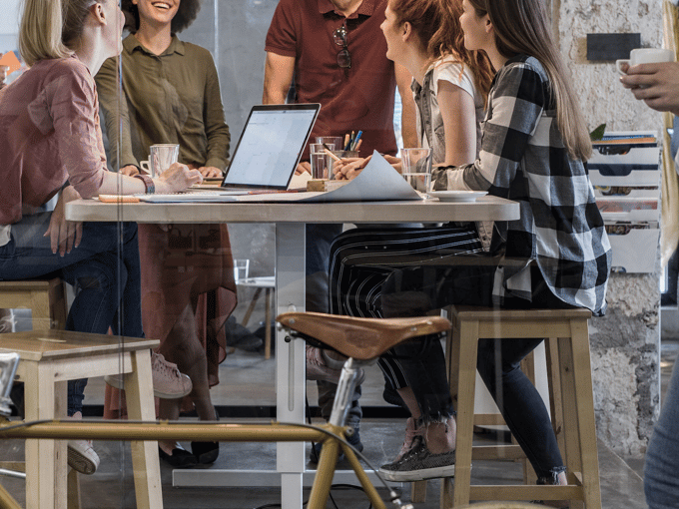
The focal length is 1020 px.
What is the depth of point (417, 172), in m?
2.361
